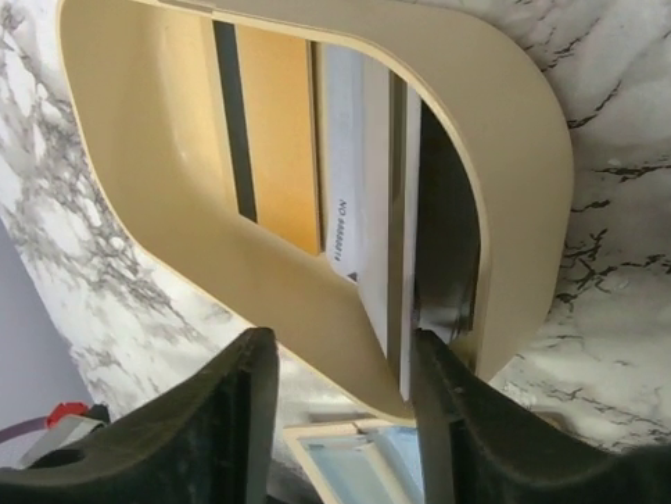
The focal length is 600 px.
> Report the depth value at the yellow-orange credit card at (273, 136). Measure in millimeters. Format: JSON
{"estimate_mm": 208}
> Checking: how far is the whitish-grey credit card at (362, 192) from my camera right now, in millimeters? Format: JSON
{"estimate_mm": 178}
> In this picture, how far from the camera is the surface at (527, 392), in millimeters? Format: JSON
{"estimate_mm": 183}
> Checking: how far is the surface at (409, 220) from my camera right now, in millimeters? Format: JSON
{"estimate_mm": 146}
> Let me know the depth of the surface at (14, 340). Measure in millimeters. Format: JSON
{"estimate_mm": 692}
